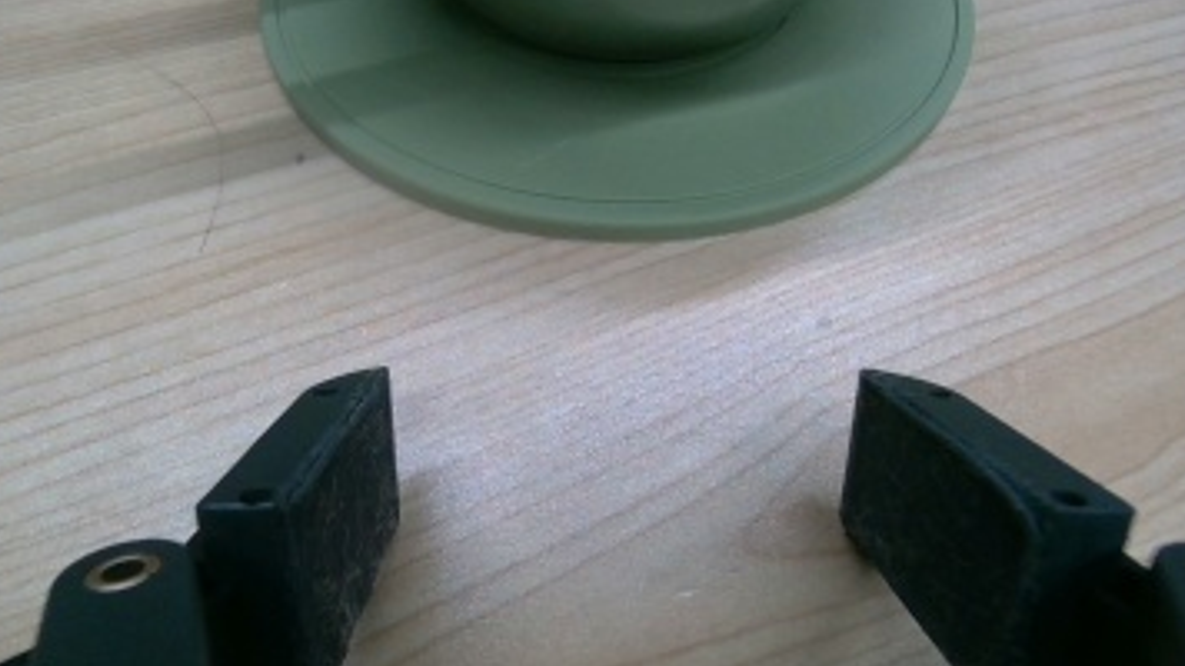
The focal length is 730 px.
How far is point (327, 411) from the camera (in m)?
0.080
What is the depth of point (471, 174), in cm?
13.5
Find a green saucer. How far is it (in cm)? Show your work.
Position in the image: (550, 144)
Opposite edges: (297, 109), (947, 109)
Span in the image = 947 - 297 = 650 px
Actual span: about 13.0 cm
Depth = focal length * actual span / span in the image = 730 * 13.0 / 650 = 14.6 cm
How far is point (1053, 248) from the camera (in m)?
0.131
